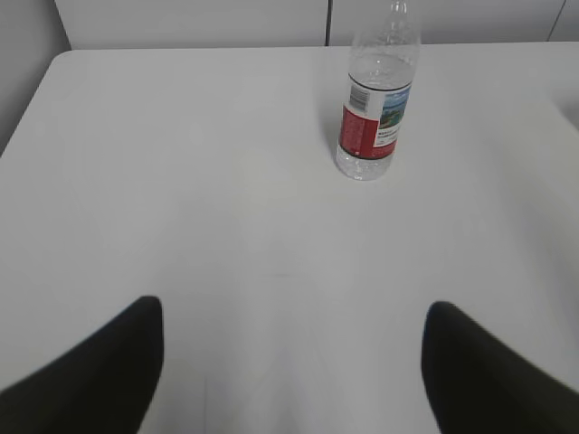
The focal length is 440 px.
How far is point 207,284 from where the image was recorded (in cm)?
41.0

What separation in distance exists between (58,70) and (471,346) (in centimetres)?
72.0

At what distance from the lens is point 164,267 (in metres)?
0.42

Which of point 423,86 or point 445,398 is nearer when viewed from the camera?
point 445,398

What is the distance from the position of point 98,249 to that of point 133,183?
94 millimetres

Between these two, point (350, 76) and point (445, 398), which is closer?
point (445, 398)

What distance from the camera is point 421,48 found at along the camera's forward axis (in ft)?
2.37

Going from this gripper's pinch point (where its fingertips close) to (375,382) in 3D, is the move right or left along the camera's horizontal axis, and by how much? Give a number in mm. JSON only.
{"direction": "right", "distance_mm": 64}

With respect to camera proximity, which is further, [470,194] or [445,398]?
[470,194]

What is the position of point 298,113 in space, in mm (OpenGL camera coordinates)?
(8, 123, -595)

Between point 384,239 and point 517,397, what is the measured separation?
37.8 cm

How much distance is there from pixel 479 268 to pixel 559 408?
379mm

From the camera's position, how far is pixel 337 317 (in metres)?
0.39

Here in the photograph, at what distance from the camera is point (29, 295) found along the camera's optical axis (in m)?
0.40

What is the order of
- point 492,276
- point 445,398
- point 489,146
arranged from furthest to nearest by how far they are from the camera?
point 489,146
point 492,276
point 445,398

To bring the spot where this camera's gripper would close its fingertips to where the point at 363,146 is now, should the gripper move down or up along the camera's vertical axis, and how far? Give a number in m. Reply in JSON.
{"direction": "up", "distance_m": 0.093}

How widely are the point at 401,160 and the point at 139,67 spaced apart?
1.354ft

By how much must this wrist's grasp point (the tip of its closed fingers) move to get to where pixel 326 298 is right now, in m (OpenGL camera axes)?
(0.029, -0.052, -0.282)

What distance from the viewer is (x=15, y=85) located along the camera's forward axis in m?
0.61

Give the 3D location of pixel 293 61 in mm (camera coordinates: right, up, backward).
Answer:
(2, 224, -691)

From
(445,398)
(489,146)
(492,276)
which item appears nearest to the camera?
(445,398)

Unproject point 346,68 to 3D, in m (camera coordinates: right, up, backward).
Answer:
(0.082, 0.209, -0.680)

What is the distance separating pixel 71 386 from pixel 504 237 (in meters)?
0.45

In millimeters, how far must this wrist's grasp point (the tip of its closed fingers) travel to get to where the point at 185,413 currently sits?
258

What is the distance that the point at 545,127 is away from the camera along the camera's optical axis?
0.58 meters

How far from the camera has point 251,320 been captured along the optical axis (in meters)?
0.39

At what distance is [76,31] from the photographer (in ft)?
2.28
